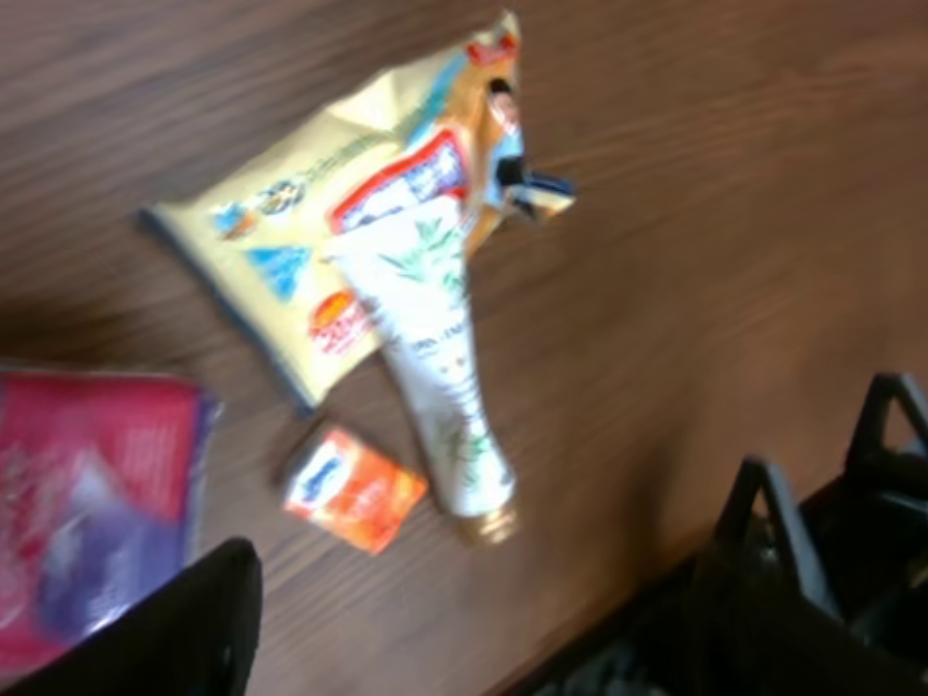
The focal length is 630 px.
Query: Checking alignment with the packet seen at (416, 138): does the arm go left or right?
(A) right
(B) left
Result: (B) left
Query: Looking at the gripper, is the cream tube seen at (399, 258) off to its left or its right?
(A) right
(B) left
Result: (B) left
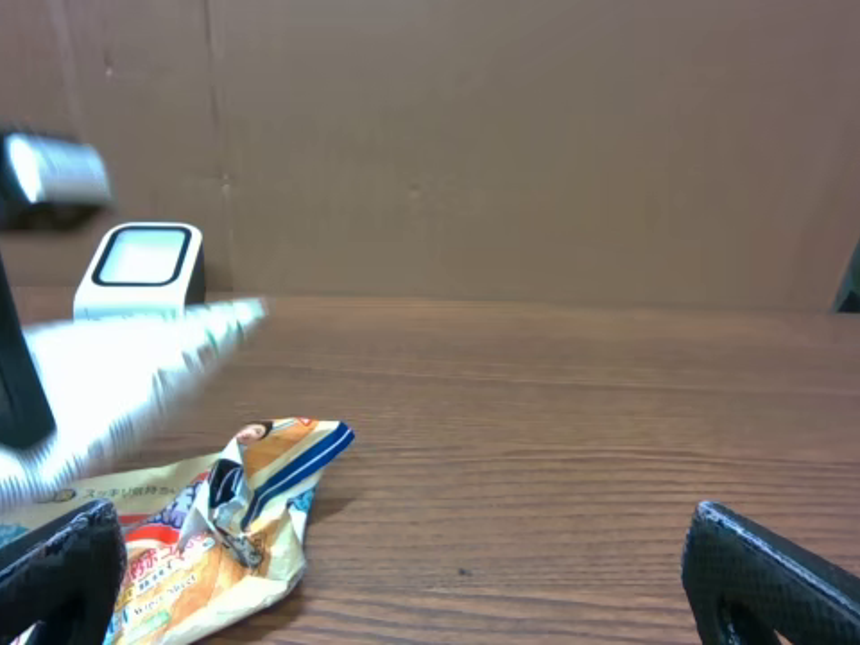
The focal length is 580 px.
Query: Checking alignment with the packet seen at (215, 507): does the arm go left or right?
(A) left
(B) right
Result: (A) left
